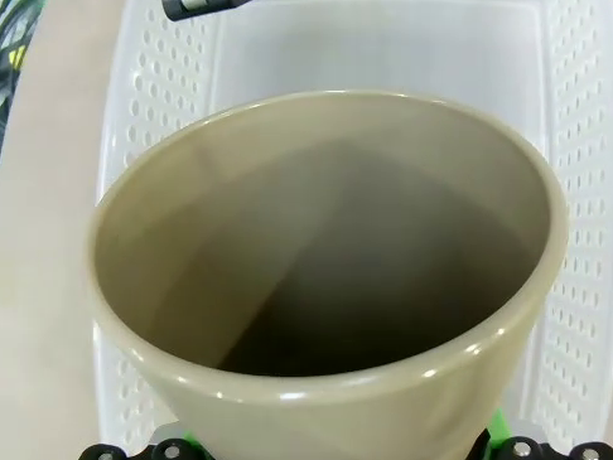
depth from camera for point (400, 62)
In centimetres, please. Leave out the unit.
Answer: 23.7
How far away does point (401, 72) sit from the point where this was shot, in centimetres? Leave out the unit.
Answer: 23.6
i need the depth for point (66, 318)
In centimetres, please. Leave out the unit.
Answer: 28.3
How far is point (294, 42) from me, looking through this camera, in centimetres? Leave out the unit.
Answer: 25.4
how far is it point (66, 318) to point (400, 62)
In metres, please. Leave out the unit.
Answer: 0.268
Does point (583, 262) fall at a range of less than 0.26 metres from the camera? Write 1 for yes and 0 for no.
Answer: 1
